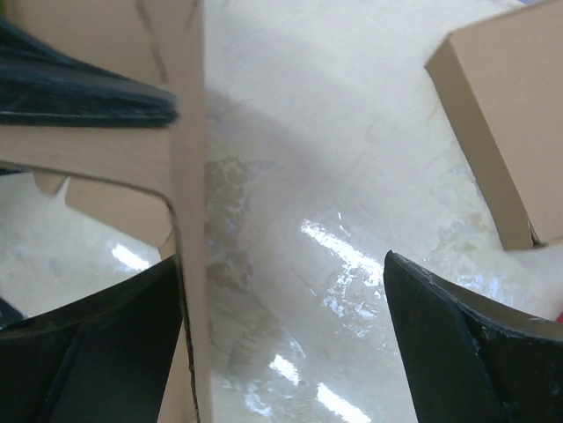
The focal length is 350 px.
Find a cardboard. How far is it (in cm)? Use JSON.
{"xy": [495, 70], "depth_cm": 38.3}
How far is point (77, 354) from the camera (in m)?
0.070
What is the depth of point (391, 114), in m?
0.448
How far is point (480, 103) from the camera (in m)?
0.379
